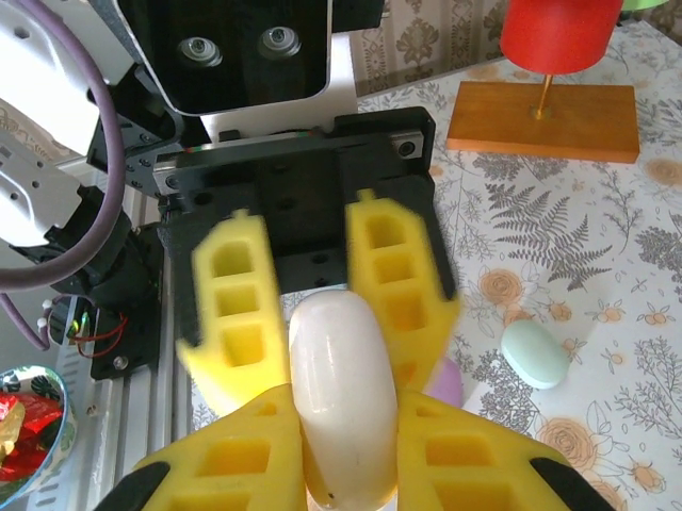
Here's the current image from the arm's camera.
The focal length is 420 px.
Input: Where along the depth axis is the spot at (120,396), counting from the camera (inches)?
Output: About 16.3 inches from the camera.
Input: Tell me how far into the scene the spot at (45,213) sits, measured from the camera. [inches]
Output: Depth: 13.3 inches.
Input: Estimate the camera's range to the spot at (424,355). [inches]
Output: It's about 4.1 inches away.
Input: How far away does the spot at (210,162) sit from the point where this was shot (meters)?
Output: Estimated at 0.130 meters.
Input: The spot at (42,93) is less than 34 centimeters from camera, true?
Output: Yes
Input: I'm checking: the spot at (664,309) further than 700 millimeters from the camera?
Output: No
